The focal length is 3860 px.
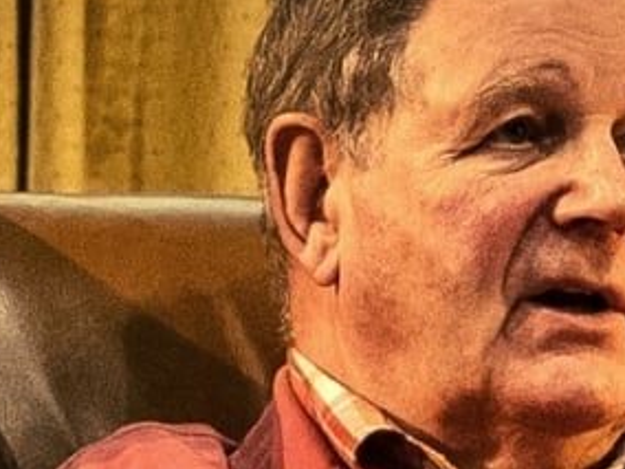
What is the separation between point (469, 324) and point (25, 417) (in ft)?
1.53

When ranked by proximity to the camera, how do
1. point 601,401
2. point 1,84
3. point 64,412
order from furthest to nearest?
point 1,84 > point 64,412 > point 601,401

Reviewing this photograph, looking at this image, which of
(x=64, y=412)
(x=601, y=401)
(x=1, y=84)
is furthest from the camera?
(x=1, y=84)

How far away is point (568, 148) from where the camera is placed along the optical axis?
2.26 metres

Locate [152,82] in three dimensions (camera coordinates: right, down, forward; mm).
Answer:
(-154, -147, 3755)

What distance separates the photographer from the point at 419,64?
2280mm

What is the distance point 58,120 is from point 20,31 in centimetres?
14

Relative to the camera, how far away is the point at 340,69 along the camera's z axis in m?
2.35

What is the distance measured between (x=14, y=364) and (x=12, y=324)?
30 millimetres

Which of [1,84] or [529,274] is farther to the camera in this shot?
[1,84]

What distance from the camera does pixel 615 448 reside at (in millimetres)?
2374

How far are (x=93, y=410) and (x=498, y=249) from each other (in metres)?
0.48

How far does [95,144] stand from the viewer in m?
3.72

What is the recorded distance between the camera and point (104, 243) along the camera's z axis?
270cm

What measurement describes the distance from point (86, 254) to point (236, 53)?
1023 mm

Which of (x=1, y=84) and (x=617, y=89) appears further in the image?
(x=1, y=84)

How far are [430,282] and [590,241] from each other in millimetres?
96

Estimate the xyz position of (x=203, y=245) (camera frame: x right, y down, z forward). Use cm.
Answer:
(-8, 1, 275)

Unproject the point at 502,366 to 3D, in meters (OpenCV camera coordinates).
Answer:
(0.11, 0.08, 2.20)

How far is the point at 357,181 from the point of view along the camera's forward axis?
231cm

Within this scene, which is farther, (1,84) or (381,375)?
(1,84)

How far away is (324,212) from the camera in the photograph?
2399 mm

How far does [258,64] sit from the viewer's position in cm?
251
